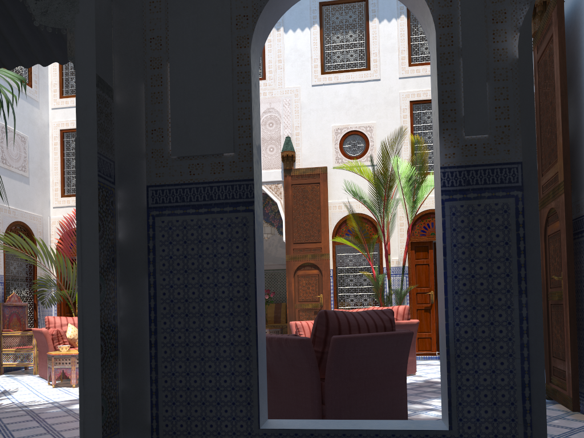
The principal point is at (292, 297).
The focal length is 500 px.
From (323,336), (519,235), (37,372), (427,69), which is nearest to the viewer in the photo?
(519,235)

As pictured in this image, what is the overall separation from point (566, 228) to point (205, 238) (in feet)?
7.10

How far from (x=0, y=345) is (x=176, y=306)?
4.99 metres

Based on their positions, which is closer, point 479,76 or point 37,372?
point 479,76

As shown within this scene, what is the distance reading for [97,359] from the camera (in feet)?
5.63

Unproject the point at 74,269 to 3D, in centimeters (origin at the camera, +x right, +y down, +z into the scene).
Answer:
(-254, -33, 583)

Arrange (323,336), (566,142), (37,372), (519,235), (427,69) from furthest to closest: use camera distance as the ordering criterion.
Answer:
(427,69) → (37,372) → (566,142) → (323,336) → (519,235)

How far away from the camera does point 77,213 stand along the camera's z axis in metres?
1.73

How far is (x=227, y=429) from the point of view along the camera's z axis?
1.94m

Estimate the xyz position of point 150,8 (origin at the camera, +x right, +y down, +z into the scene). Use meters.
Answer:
(-0.57, -1.17, 2.02)

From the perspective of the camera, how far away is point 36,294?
6741 millimetres

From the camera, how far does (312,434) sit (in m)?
1.89

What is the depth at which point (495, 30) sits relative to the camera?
1.83 meters

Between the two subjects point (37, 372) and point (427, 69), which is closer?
point (37, 372)

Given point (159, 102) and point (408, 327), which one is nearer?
point (159, 102)

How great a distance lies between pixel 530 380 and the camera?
70.4 inches

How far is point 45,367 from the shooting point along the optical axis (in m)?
5.26

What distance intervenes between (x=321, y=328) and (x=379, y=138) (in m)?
4.60

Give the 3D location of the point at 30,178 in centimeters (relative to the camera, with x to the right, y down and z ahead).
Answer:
(-350, -160, 669)

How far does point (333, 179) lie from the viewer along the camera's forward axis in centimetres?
654

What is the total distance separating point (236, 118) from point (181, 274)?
0.65 metres

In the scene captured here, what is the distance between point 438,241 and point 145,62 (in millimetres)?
1366

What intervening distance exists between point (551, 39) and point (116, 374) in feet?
10.5
